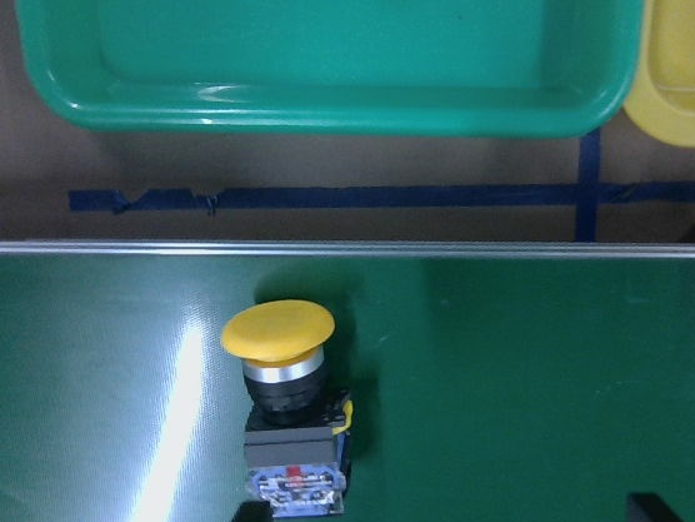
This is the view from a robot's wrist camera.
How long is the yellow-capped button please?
40 millimetres.

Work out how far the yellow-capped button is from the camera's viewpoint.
202 millimetres.

